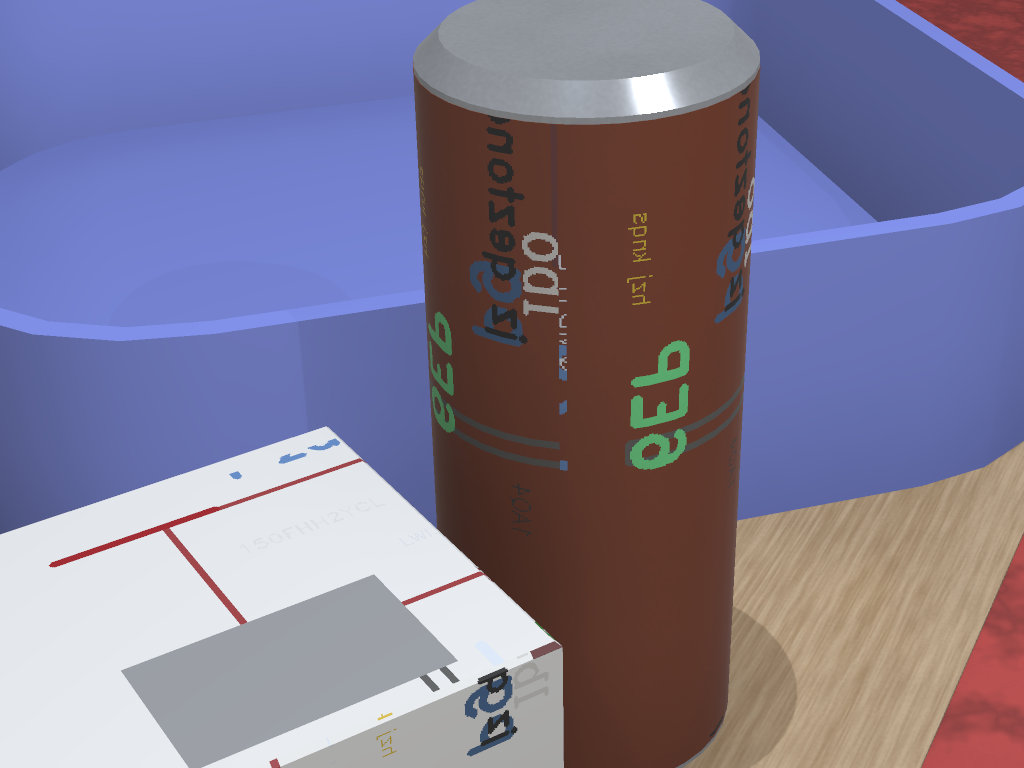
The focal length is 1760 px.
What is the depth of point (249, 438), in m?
0.343
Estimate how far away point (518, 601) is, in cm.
29.2
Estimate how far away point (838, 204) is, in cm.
52.4
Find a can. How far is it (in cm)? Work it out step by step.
Position in the image: (595, 340)
Edge pixels: (430, 384), (743, 384)
Size in pixels = 743 - 430 = 313 px
Real size ~ 5.1 cm
Distance = focal length * real size / size in pixels = 1760 * 5.1 / 313 = 28.7 cm
